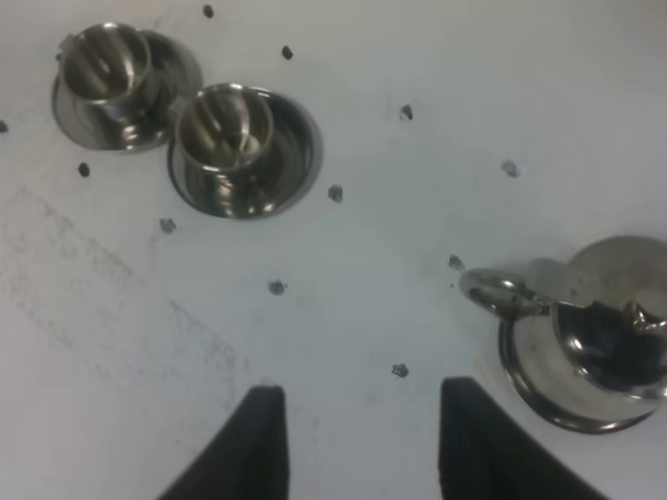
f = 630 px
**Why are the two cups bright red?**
They aren't red; both cups are shiny silver metal.

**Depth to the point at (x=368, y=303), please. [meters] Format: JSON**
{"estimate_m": 0.378}

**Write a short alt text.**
A robot gripper hovers over a pale, dark-spotted surface holding shiny metal cups, saucers and a pot.

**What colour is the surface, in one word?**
White

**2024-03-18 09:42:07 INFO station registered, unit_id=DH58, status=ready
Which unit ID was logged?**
The logged unit ID was DH58.

